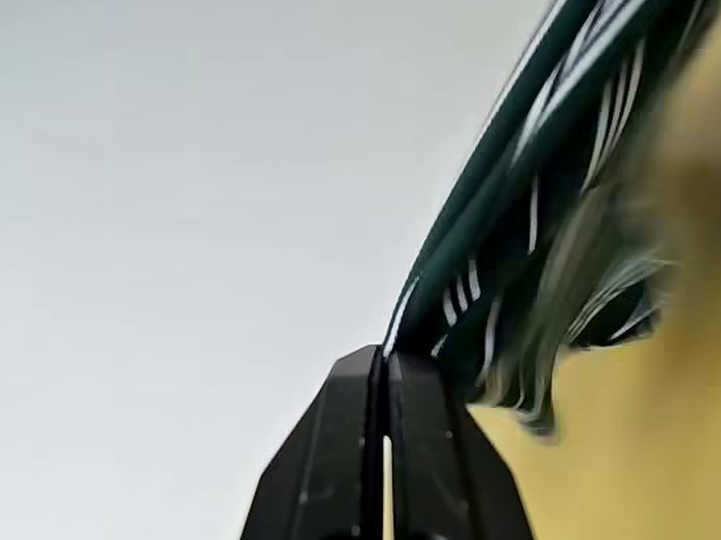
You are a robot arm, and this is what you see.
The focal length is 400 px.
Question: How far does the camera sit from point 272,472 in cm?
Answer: Depth: 6.0 centimeters.

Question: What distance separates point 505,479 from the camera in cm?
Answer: Point 505,479 sits about 5.7 centimeters away.

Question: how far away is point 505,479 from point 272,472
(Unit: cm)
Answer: 3.6 centimeters

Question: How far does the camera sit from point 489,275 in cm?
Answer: 9.1 centimeters, roughly.

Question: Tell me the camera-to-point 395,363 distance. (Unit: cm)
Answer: Roughly 8.2 centimeters.

